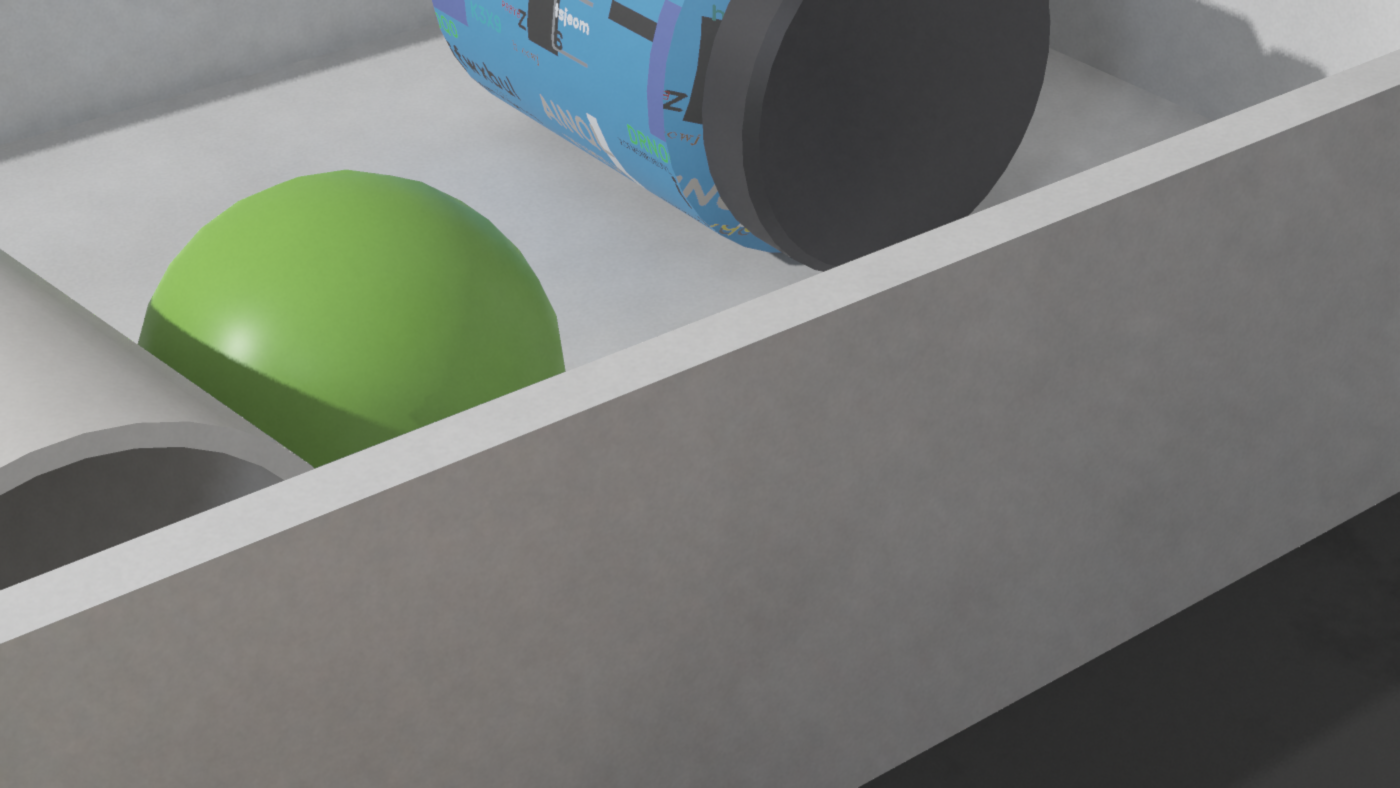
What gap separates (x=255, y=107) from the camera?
0.463m

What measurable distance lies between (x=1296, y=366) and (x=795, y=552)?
3.61 inches

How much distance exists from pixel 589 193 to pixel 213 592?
0.228m

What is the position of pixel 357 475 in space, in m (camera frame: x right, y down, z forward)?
(-0.034, 0.008, 0.217)

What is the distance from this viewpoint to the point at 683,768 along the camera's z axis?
0.263 metres

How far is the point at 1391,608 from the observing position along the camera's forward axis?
0.318 m

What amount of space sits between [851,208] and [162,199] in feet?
0.462

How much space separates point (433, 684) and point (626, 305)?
166 mm

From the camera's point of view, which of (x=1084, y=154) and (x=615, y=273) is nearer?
(x=615, y=273)

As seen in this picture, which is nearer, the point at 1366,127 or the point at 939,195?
the point at 1366,127

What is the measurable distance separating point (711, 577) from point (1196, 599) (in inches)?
3.92

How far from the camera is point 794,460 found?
9.87 inches

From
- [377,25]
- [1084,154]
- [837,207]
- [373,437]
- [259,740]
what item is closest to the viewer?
[259,740]

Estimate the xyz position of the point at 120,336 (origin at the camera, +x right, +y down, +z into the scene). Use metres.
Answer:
(-0.070, -0.007, 0.263)

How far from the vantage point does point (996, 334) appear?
264 millimetres

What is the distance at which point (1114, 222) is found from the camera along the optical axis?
0.880 feet

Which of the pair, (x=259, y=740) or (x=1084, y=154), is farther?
(x=1084, y=154)

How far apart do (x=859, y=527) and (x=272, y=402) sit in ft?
0.255

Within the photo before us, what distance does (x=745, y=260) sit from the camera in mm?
403

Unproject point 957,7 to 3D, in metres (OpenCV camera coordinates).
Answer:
(0.044, -0.066, 0.372)

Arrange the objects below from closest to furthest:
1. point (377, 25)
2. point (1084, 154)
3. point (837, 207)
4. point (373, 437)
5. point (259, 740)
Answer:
point (259, 740), point (373, 437), point (837, 207), point (1084, 154), point (377, 25)

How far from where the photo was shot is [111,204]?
425 mm

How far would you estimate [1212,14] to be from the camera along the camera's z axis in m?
0.442
